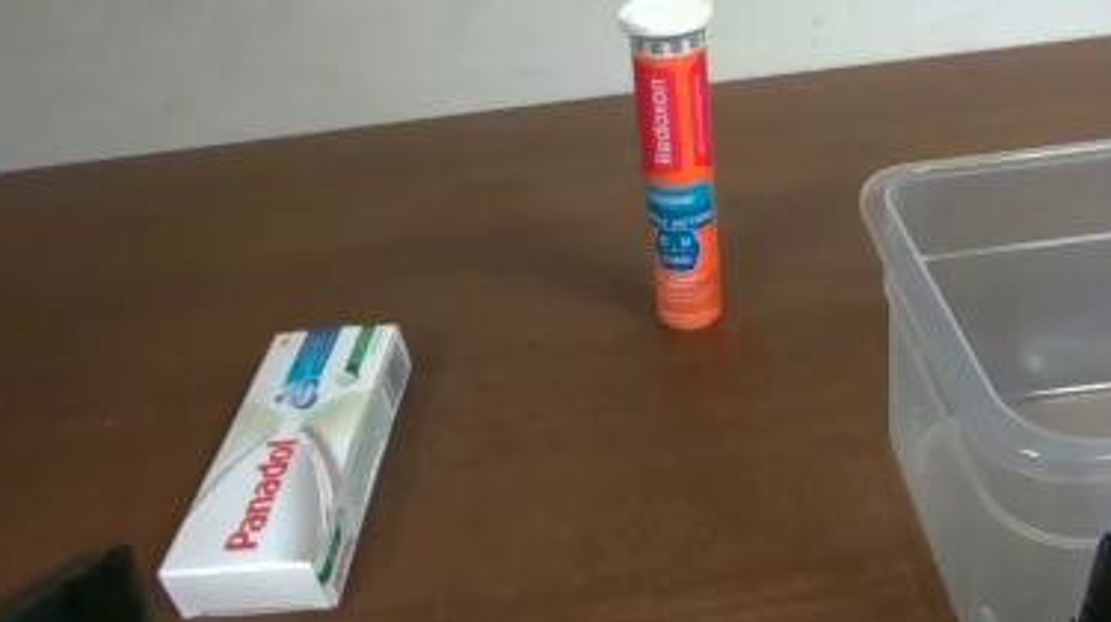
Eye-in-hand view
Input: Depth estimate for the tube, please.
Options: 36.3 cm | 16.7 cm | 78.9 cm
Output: 36.3 cm
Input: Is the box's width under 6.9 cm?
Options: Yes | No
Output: Yes
